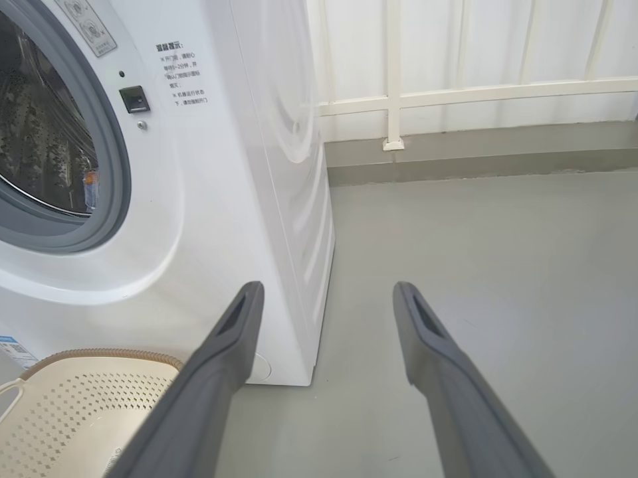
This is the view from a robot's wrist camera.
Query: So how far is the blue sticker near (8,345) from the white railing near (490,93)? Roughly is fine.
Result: roughly 122 cm
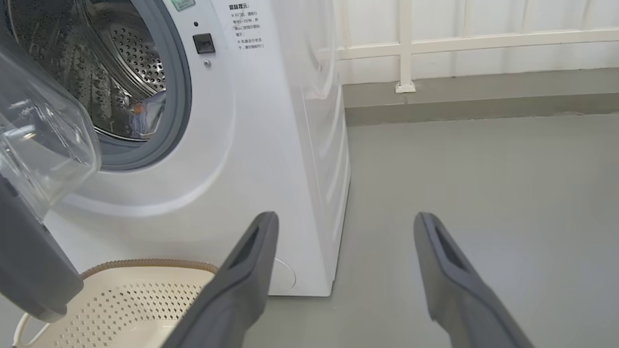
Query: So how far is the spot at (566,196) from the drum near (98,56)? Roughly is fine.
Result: roughly 100 cm
